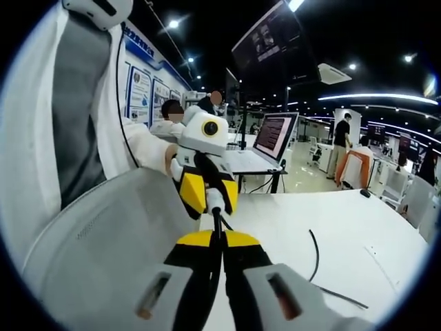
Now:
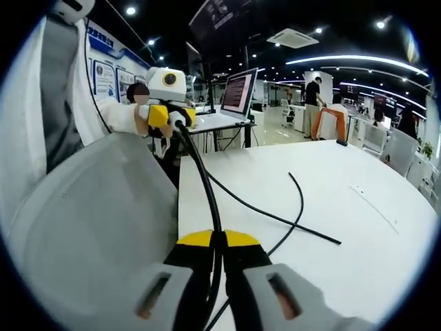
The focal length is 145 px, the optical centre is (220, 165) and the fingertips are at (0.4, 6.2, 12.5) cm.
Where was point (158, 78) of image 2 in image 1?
[197, 125]
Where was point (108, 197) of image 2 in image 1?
[126, 236]
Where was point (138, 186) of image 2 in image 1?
[159, 226]
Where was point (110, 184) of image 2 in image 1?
[130, 223]
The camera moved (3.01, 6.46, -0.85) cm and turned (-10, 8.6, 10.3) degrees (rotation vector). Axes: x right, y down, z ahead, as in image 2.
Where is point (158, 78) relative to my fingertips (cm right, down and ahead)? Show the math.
In image 1: (197, 125)
Lens distortion: too large to triangulate
Depth by eye ≈ 21.5 cm
Right of the camera ≈ -11.4 cm
Down from the camera ≈ -16.0 cm
From the fingertips = (right, down, depth) - fingertips = (-11.4, -16.0, 21.5) - (0.4, 6.2, 12.5) = (-11.8, -22.2, 9.0) cm
Would the fingertips close on that exact spot? no
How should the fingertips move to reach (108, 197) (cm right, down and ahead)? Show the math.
In image 1: (126, 236)
Lens distortion: too large to triangulate
Depth by eye ≈ 20.0 cm
Right of the camera ≈ -20.3 cm
Down from the camera ≈ 5.7 cm
From the fingertips = (right, down, depth) - fingertips = (-20.3, 5.7, 20.0) - (0.4, 6.2, 12.5) = (-20.7, -0.5, 7.5) cm
Would the fingertips close on that exact spot? no
